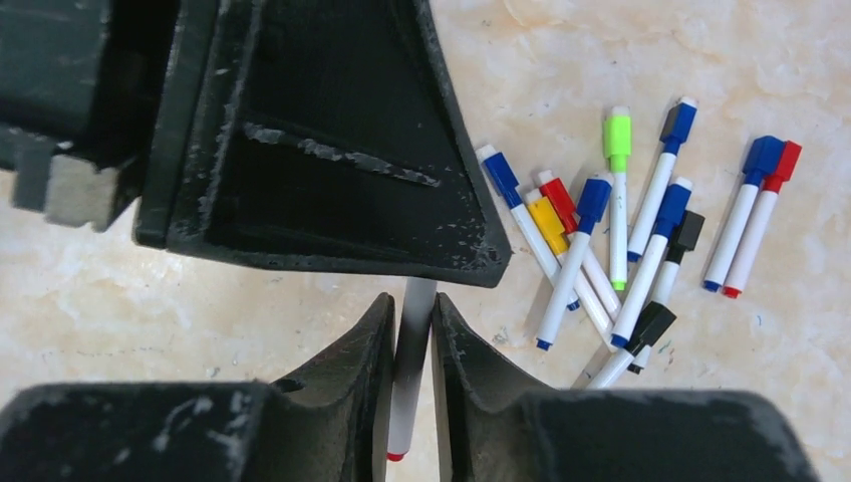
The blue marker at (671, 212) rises 2.0 centimetres from the work surface.
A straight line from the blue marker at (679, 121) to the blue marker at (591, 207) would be 8.3 centimetres long.
